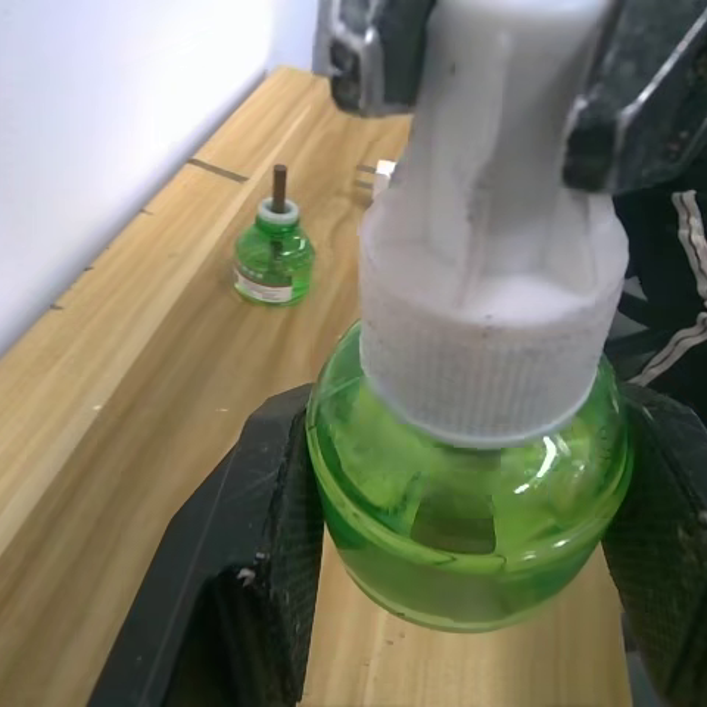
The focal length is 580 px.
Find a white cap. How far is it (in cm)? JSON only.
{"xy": [492, 265], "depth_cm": 5.3}
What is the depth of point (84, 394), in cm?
24.6
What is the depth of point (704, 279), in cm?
85.8
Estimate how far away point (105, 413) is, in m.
0.241
